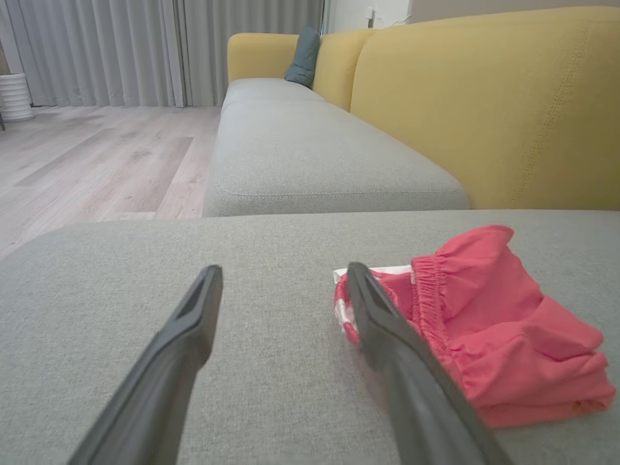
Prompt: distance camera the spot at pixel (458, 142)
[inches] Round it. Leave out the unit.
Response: 31

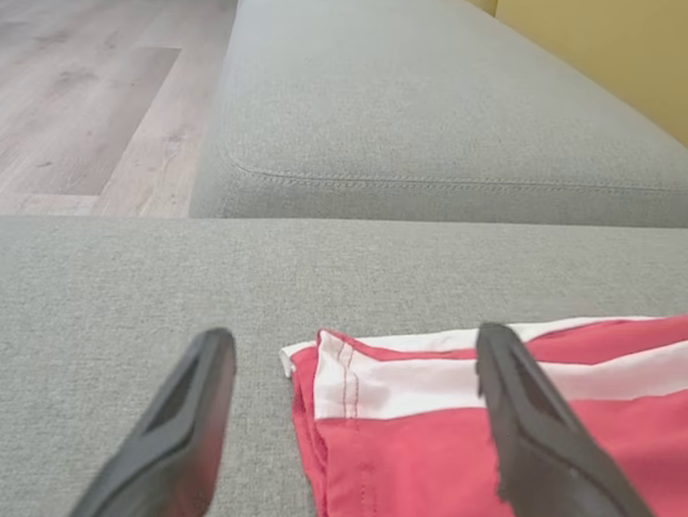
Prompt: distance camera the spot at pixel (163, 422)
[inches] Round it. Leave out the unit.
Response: 3

